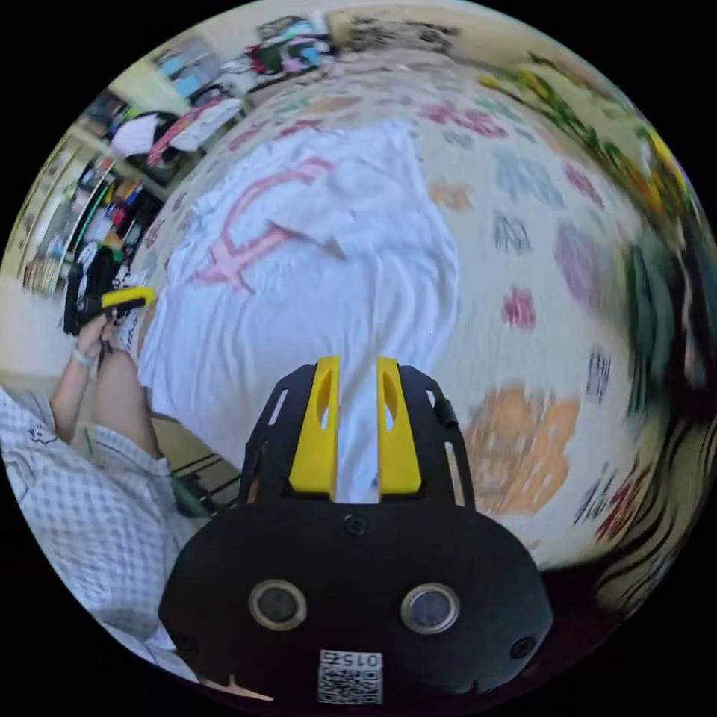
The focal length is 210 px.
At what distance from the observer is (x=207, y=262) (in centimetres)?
35.7

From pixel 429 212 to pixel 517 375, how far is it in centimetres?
27.0

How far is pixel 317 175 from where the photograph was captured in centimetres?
31.8

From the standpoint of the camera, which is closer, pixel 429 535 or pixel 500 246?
pixel 429 535

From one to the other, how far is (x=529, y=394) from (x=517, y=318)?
0.336ft

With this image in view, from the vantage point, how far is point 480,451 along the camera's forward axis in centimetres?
22.9

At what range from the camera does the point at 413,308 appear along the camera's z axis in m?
0.262

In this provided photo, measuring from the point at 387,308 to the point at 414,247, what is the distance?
101 mm

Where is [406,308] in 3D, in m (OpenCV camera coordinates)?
(0.065, -0.072, 0.263)

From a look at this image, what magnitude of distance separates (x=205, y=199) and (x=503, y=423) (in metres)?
0.859

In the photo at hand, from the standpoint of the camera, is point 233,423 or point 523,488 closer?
point 523,488

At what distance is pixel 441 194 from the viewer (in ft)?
0.868

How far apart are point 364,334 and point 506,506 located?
32.0cm

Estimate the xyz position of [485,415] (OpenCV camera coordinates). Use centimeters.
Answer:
(16.2, 6.4, 23.2)

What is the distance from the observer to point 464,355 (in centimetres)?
24.5

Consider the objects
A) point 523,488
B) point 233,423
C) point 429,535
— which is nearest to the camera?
point 429,535

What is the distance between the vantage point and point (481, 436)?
23.1 centimetres

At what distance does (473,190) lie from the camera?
25.4 centimetres

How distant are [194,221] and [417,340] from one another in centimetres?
65.6

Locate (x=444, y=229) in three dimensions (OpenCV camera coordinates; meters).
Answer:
(0.132, -0.200, 0.260)

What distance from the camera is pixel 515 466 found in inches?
8.51

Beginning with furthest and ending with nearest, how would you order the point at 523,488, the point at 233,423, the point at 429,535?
the point at 233,423, the point at 523,488, the point at 429,535
